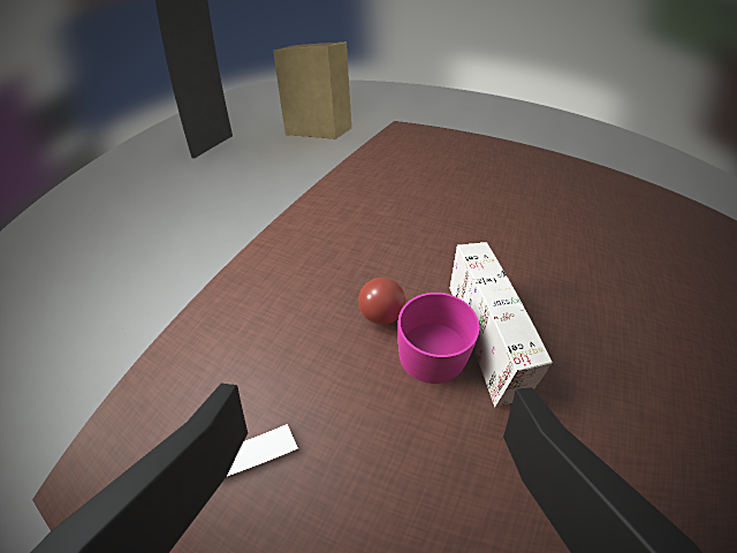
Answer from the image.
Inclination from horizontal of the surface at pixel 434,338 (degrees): 0°
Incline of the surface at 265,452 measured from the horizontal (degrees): 0°
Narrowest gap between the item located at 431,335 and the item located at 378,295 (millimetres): 9 mm
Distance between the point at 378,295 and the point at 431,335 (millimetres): 60 mm
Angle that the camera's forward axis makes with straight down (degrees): 46°
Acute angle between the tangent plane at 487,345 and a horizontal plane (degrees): 90°
